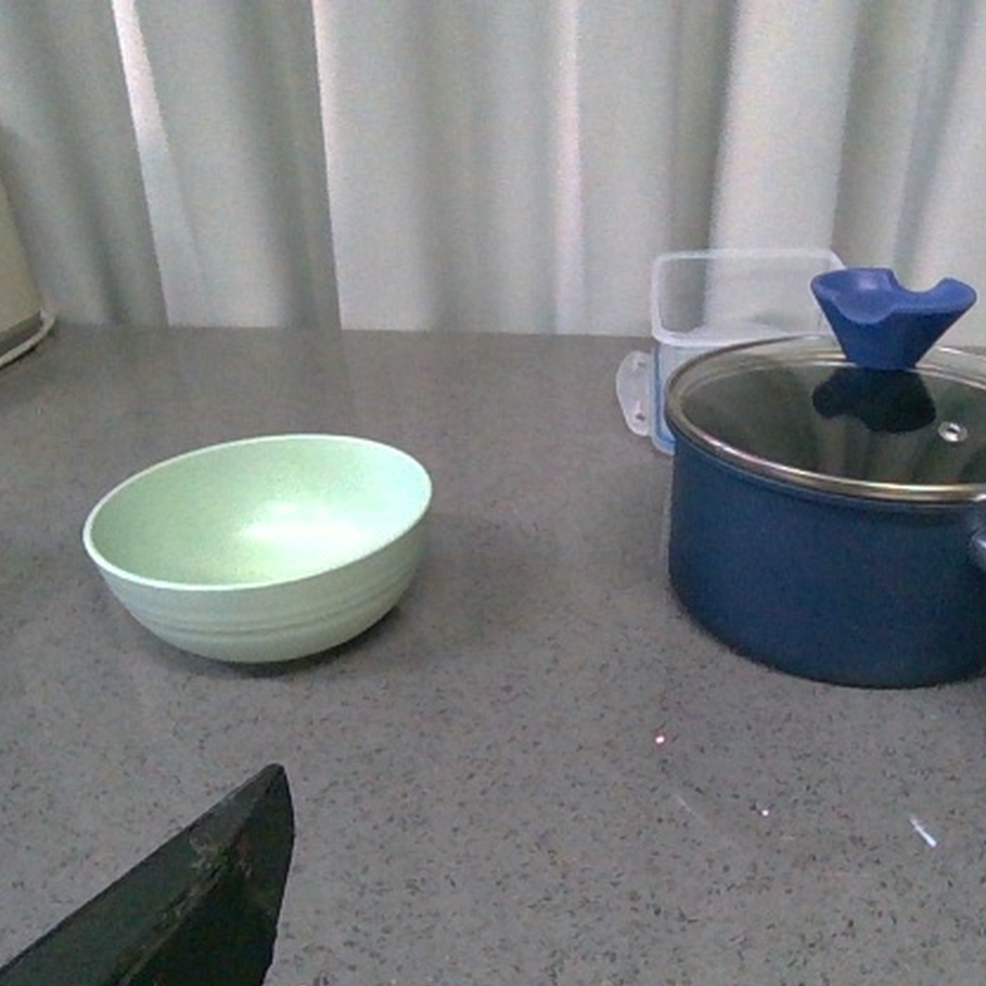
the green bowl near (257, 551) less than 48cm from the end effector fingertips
Yes
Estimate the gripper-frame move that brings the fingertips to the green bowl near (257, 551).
Left: 16.3cm, down: 13.9cm and forward: 31.2cm
